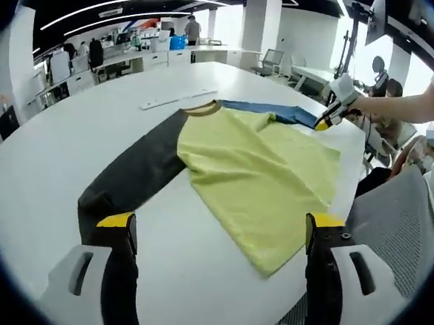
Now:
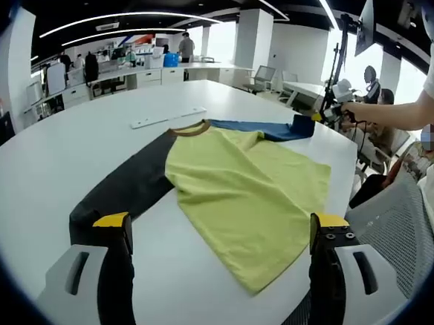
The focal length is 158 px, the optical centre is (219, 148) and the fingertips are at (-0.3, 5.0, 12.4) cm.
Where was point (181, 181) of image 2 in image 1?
[194, 160]
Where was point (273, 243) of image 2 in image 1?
[286, 224]
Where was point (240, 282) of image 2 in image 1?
[253, 264]
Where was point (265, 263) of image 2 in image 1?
[278, 244]
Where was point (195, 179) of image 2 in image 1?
[208, 158]
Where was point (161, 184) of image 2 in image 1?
[173, 163]
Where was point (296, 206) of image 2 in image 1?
[309, 189]
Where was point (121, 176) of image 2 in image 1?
[132, 157]
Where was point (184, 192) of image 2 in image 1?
[197, 171]
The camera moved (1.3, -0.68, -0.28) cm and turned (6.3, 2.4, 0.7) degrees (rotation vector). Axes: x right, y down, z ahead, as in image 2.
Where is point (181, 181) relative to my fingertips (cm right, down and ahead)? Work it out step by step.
Match in image 1: (194, 160)
Lens distortion: small
Without the rotation = (194, 160) rotated by (-6.3, -2.4, -0.7) degrees = (187, 178)
Shift in x = 187 - 181 = 6 px, too small to triangulate
Depth ≈ 28.0 cm
Right of the camera ≈ -6.9 cm
Down from the camera ≈ 6.0 cm
Offset = (right, down, depth) - fingertips = (-6.9, 6.0, 28.0) - (-0.3, 5.0, 12.4) = (-6.6, 1.0, 15.6) cm
Between the fingers? no
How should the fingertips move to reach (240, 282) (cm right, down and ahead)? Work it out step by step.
Match in image 1: (253, 264)
Lens distortion: too large to triangulate
Depth ≈ 14.5 cm
Right of the camera ≈ 2.7 cm
Down from the camera ≈ 17.1 cm
Offset = (right, down, depth) - fingertips = (2.7, 17.1, 14.5) - (-0.3, 5.0, 12.4) = (3.0, 12.1, 2.1) cm
Between the fingers? no
